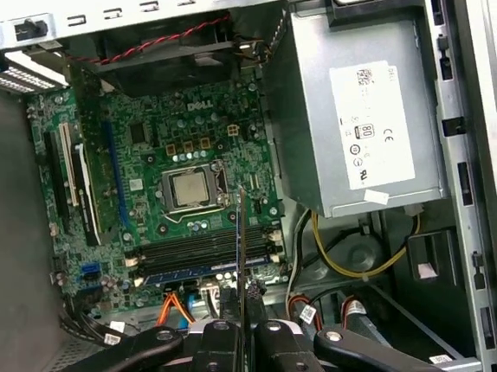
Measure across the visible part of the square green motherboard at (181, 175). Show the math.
Real size ≈ 24.3 cm
Opposite edges: (44, 197), (271, 161)
Size in pixels = sqrt((271 - 44)^2 + (197 - 161)^2) = 230 px
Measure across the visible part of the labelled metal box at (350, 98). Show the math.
Real size ≈ 11.6 cm
Opposite edges: (338, 30), (370, 210)
Size in pixels = sqrt((370 - 338)^2 + (210 - 30)^2) = 183 px
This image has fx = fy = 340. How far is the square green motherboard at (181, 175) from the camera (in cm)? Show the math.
Depth = focal length * real size / size in pixels = 340 * 24.3 / 230 = 35.9 cm
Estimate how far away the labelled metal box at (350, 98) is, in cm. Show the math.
Depth = focal length * real size / size in pixels = 340 * 11.6 / 183 = 21.6 cm
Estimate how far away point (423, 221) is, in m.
0.27
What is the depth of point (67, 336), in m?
0.36
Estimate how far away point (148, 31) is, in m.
0.21
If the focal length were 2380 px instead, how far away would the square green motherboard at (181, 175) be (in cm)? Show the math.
Depth = focal length * real size / size in pixels = 2380 * 24.3 / 230 = 251.5 cm
